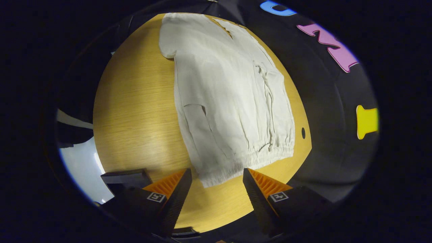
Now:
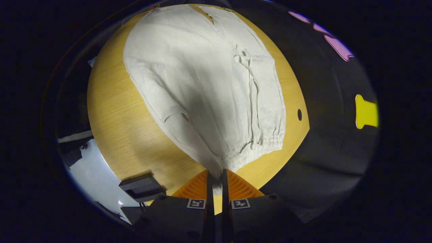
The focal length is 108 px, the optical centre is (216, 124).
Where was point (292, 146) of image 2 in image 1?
[299, 158]
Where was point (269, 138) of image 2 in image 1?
[282, 143]
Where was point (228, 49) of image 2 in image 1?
[248, 60]
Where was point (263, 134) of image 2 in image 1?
[278, 138]
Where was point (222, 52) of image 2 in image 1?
[244, 63]
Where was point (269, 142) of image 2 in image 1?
[283, 147]
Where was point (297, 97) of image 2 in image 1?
[301, 115]
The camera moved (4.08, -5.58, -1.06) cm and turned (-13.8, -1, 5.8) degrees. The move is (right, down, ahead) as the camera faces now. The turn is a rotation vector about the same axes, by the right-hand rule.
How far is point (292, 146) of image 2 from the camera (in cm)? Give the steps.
Match in image 1: (299, 158)
Lens distortion: too large to triangulate
Estimated depth ≈ 32.3 cm
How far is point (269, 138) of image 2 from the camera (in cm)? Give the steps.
Match in image 1: (282, 143)
Lens distortion: too large to triangulate
Estimated depth ≈ 23.9 cm
